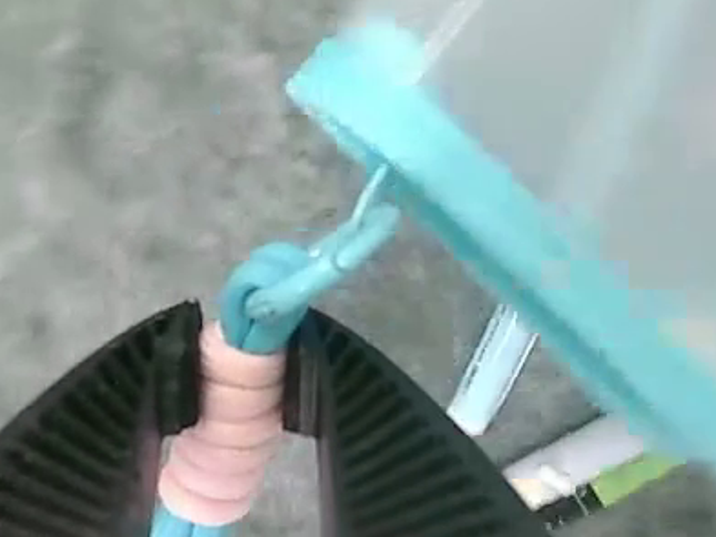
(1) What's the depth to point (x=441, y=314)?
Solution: 212 mm
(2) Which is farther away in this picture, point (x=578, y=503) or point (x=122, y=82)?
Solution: point (x=578, y=503)
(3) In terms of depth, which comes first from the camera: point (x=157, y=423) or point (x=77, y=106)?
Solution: point (x=157, y=423)
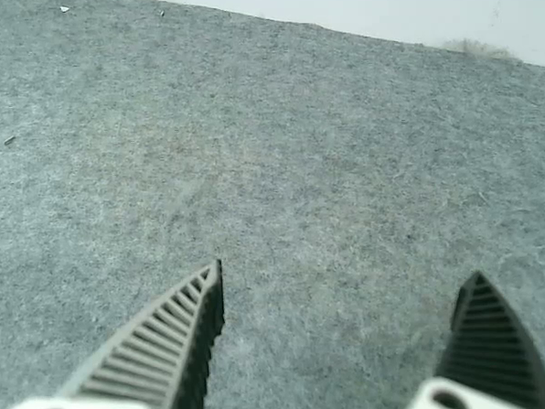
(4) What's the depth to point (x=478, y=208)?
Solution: 257 mm
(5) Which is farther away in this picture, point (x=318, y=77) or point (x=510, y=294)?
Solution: point (x=318, y=77)
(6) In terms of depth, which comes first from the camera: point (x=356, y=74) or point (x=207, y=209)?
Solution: point (x=207, y=209)
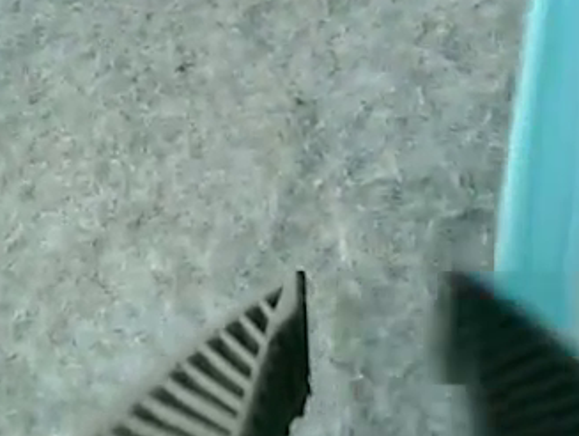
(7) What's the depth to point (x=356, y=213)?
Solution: 233 mm
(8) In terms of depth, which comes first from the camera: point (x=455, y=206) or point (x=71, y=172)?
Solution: point (x=455, y=206)
